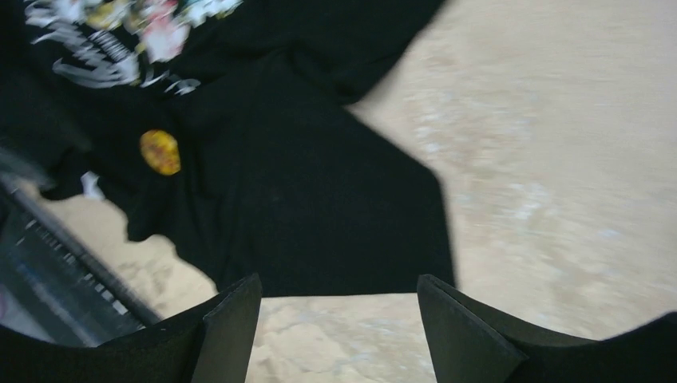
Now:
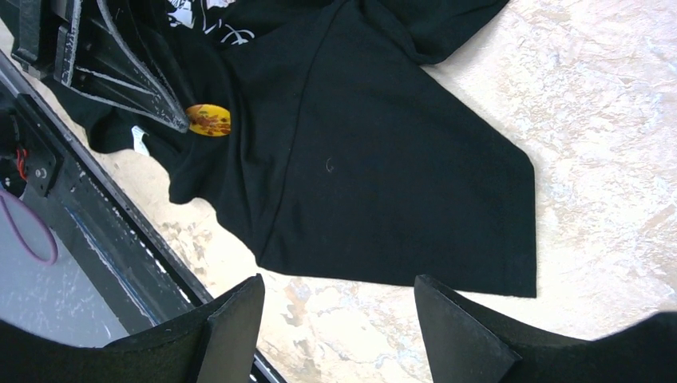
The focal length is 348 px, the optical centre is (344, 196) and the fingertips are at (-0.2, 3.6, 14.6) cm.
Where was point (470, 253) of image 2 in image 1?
[401, 259]
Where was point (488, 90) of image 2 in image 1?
[401, 121]
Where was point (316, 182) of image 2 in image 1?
[264, 210]
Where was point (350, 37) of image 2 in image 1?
[281, 84]
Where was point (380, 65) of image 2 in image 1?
[309, 106]
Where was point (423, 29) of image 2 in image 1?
[341, 75]
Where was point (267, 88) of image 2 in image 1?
[211, 131]
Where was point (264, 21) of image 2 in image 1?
[206, 72]
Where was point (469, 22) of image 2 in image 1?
[377, 68]
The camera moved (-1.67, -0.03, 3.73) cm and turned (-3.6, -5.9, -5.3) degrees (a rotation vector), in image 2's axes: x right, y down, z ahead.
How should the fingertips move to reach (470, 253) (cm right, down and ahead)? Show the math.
Same point in image 1: (401, 259)
Lens distortion: small
Without the rotation = (401, 259) rotated by (3.6, 5.9, 5.3) degrees = (433, 244)
Disparity in x = 433 - 470 = -37 px
Pixels from centre = 433 - 344 = 89 px
Depth = (focal length * move right - pixels from centre * move ahead) / disparity = (348 * (-1.67) - 89 * 3.73) / (-37) = (-581.16 - 331.97) / (-37) = -913.13 / (-37) = 24.7 cm
Right of the camera = (x - centre x) * depth / focal length = (470 - 344) * 24.7 / 348 = 8.9 cm
Down from the camera = (y - centre y) * depth / focal length = (253 - 196) * 24.7 / 348 = 4.0 cm
Offset = (right, down, depth) - fingertips = (8.9, 4.0, 24.7) - (-0.2, 3.6, 14.6) = (9.1, 0.4, 10.1) cm
Between the fingers? no
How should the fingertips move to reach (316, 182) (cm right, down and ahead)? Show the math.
Same point in image 1: (264, 210)
Lens distortion: small
Without the rotation = (264, 210) rotated by (3.6, 5.9, 5.3) degrees = (301, 182)
Disparity in x = 301 - 316 = -15 px
Pixels from centre = 301 - 344 = -43 px
Depth = (focal length * move right - pixels from centre * move ahead) / disparity = (348 * (-1.67) - (-43) * 3.73) / (-15) = (-581.16 - (-160.39)) / (-15) = -420.77 / (-15) = 28.1 cm
Right of the camera = (x - centre x) * depth / focal length = (316 - 344) * 28.1 / 348 = -2.3 cm
Down from the camera = (y - centre y) * depth / focal length = (182 - 196) * 28.1 / 348 = -1.1 cm
Offset = (right, down, depth) - fingertips = (-2.3, -1.1, 28.1) - (-0.2, 3.6, 14.6) = (-2.1, -4.7, 13.5) cm
Between the fingers? no
